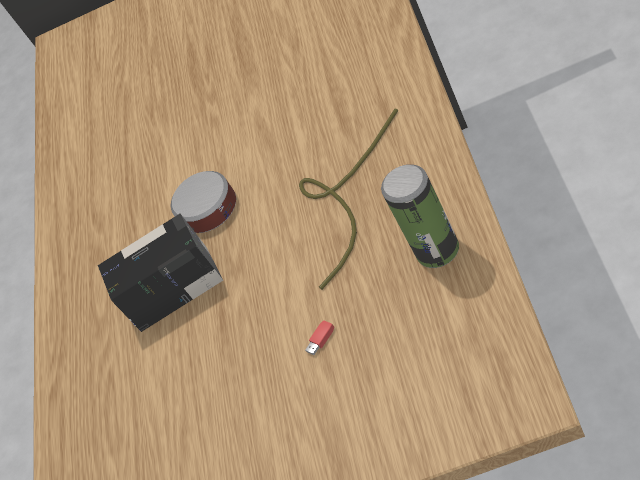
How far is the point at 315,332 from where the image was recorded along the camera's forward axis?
123.9 cm

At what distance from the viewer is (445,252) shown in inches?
48.02

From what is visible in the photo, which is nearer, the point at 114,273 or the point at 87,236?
the point at 114,273

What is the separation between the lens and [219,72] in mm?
1617

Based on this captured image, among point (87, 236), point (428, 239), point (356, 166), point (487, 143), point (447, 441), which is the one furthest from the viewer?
point (487, 143)

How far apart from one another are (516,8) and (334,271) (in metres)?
1.296

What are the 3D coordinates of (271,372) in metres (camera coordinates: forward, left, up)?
(1.242, 0.057, -0.155)

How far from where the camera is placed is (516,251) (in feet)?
6.522

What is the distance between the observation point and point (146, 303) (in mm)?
1329

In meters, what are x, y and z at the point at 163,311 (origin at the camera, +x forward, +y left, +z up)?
(1.349, 0.199, -0.091)

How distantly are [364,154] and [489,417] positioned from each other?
42.8 cm

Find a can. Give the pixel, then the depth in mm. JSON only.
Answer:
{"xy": [420, 215], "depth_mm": 1164}

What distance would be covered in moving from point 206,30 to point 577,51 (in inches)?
35.53

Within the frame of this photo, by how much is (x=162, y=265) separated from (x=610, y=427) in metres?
0.824

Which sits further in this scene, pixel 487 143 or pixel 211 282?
pixel 487 143

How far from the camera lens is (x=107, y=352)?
4.459 ft

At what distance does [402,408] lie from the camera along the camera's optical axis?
1.147m

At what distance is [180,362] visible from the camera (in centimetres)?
130.3
